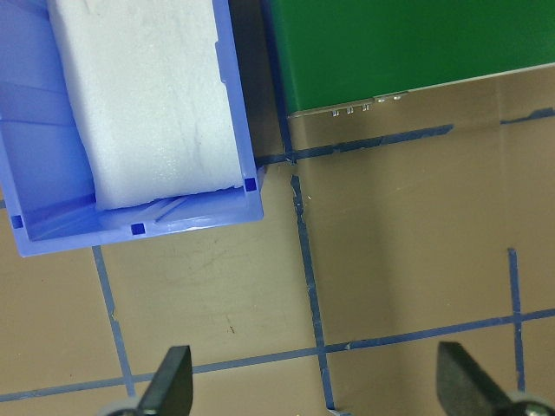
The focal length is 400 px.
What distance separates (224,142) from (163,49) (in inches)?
4.30

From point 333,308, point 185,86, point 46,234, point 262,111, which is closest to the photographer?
point 46,234

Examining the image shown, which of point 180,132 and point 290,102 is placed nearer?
point 290,102

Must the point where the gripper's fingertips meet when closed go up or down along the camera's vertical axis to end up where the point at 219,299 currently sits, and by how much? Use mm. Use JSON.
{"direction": "down", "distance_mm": 51}

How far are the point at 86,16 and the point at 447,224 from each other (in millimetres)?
447

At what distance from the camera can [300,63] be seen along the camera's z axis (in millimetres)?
365

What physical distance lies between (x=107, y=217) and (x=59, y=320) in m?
0.18

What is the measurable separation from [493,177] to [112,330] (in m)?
0.49

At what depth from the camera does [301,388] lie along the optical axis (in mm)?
505

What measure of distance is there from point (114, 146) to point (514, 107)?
1.438ft

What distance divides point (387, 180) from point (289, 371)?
0.26 metres

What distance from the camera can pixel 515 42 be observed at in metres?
0.37

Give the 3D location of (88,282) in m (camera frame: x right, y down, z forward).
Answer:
(-0.229, 0.088, 0.479)

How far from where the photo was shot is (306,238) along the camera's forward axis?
0.47 metres

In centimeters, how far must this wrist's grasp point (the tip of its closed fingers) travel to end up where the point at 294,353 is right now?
35.7

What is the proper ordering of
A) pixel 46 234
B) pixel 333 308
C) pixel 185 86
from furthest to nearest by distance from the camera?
pixel 333 308 > pixel 185 86 > pixel 46 234

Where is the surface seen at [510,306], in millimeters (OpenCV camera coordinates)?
(280, 118, 488)

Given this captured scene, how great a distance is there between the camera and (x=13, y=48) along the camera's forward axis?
0.35 meters

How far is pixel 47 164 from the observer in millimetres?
369

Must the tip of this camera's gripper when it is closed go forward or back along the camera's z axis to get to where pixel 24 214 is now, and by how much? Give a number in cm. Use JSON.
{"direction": "forward", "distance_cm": 16.9}

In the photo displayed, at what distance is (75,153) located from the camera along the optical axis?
0.42 meters

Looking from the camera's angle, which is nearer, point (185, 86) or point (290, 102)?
point (290, 102)

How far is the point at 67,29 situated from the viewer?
399 mm

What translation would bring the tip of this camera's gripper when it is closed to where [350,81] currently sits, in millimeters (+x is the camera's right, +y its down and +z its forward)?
(52, -175, 208)

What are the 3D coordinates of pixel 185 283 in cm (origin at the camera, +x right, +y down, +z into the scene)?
(-11.3, 8.9, 48.0)

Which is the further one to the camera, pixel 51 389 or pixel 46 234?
pixel 51 389

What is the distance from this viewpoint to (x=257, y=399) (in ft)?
1.66
